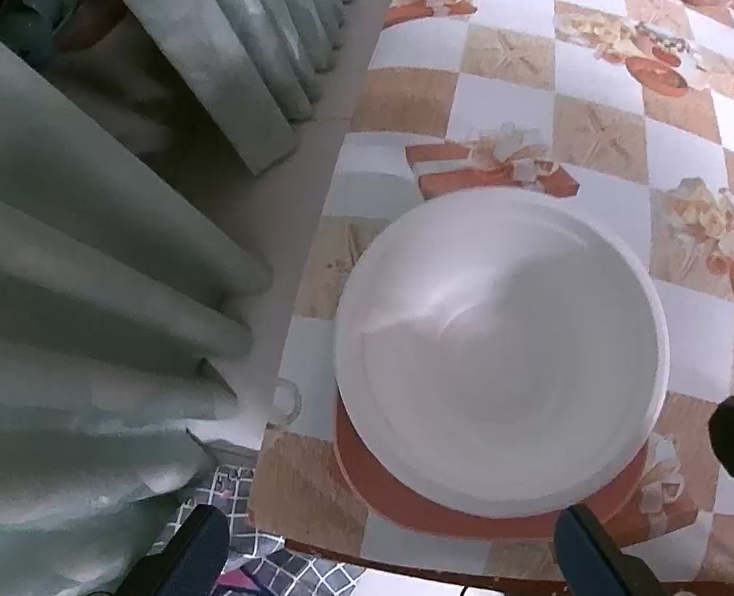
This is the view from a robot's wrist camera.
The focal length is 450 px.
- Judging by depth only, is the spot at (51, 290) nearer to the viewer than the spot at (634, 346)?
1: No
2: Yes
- 1
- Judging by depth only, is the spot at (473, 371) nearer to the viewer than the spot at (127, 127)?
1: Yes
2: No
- 1
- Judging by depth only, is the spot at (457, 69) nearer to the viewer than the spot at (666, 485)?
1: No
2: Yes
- 1
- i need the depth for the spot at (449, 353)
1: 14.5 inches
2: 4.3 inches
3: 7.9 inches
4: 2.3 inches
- 3
